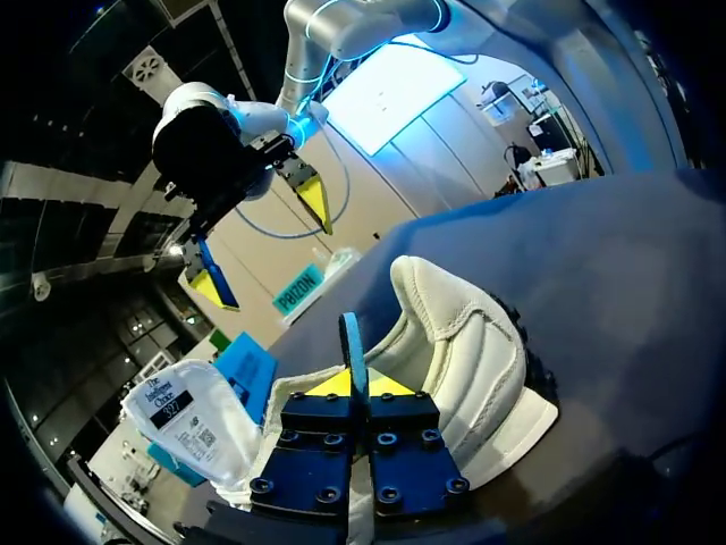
Query: Estimate the camera's range to the shoe seen at x=477, y=341. (in centimetres) Use a full sentence.
Result: In this image, the depth of the shoe seen at x=477, y=341 is roughly 9.0 centimeters.
Query: What's farther from the viewpoint: the spot at x=236, y=123 or the spot at x=538, y=408? Use a full sentence.
Result: Between the spot at x=236, y=123 and the spot at x=538, y=408, the object deeper in the scene is the spot at x=236, y=123.
Query: Measured from the camera, is the spot at x=437, y=194 farther than the spot at x=555, y=300?
Result: yes
Query: Looking at this photo, is the spot at x=497, y=366 or the spot at x=331, y=318 farther from where the picture was taken? Use a full sentence.
Result: Between the spot at x=497, y=366 and the spot at x=331, y=318, the more distant from the lens is the spot at x=331, y=318.
